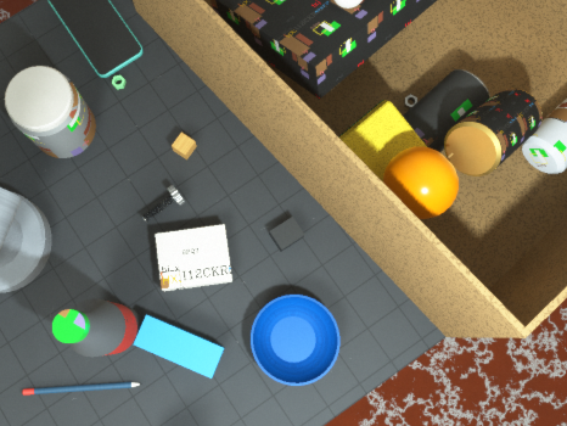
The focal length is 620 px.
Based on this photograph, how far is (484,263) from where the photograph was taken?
0.812 m

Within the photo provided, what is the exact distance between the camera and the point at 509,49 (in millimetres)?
872

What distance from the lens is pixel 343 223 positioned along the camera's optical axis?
2.594ft

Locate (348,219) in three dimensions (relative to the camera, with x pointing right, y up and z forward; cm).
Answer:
(7.8, -0.8, 76.1)

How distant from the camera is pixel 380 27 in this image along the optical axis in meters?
0.722

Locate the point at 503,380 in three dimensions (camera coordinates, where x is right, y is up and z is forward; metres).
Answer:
(0.514, -0.394, 1.520)

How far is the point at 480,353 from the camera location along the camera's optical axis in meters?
1.529

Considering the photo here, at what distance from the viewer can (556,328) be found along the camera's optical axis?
1.553 m

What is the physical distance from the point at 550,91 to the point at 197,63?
1.547ft

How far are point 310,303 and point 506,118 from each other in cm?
30.8

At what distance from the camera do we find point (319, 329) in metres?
0.777

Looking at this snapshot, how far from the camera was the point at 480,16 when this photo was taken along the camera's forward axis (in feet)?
2.884
